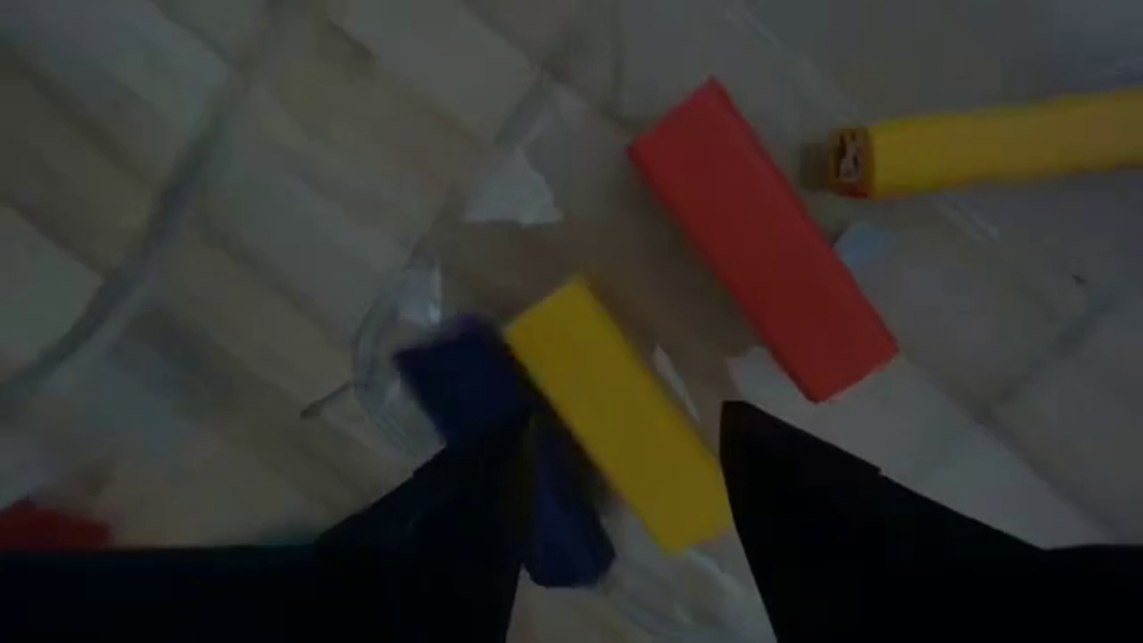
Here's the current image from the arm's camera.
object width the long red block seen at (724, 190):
2 centimeters
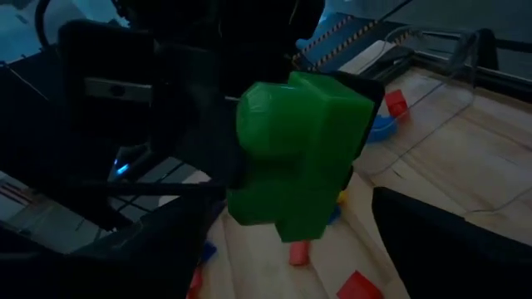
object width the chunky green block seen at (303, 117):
4 centimeters
